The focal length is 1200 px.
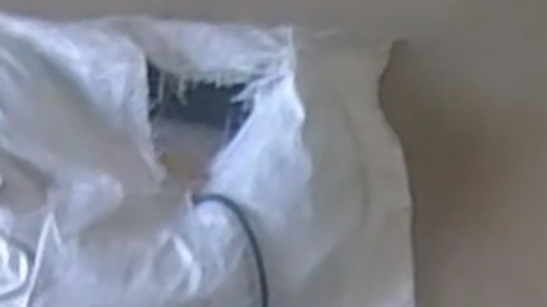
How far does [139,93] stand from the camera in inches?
56.96

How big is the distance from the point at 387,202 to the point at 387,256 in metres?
0.07

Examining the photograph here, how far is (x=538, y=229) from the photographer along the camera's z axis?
145.1cm

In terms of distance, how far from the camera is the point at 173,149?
145.4 centimetres

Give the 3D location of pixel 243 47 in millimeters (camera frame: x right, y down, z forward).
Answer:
(-37, -128, 1451)

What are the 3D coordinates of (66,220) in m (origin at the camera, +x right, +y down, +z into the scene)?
(-0.229, 0.074, 1.344)

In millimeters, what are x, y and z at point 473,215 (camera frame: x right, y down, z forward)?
(242, 75, 1446)

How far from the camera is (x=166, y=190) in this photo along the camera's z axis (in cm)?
139.4

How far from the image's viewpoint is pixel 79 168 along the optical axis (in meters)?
1.38

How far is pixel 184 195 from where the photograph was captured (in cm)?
139.2

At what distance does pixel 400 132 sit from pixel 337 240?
169 mm

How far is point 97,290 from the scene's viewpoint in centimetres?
133.8

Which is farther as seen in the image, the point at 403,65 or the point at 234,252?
the point at 403,65

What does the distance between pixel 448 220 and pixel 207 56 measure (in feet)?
1.16

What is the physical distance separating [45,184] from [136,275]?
0.15 meters

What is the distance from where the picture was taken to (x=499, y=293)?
1.42m

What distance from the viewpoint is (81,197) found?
1362 millimetres

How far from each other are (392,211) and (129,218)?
1.025 feet

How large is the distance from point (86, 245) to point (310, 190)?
10.33 inches

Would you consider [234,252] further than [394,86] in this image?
No
